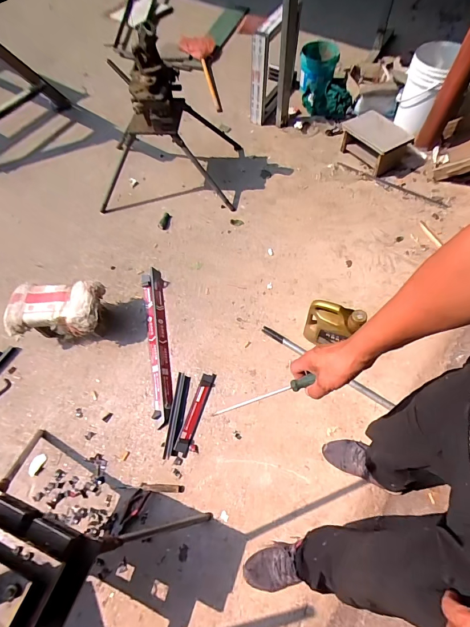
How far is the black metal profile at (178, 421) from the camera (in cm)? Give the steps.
Opposite edges: (185, 374), (168, 459)
Real size: about 32.0 cm
Size in pixels = sqrt((185 - 168)^2 + (459 - 374)^2) = 87 px
Focal length: about 340 px
Distance from the camera = focal length * real size / size in pixels = 340 * 32.0 / 87 = 125.1 cm
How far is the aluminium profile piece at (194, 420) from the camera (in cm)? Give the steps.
Opposite edges: (209, 374), (179, 457)
Real size: about 32.3 cm
Size in pixels = sqrt((209 - 179)^2 + (457 - 374)^2) = 88 px
Distance from the camera = focal length * real size / size in pixels = 340 * 32.3 / 88 = 124.8 cm
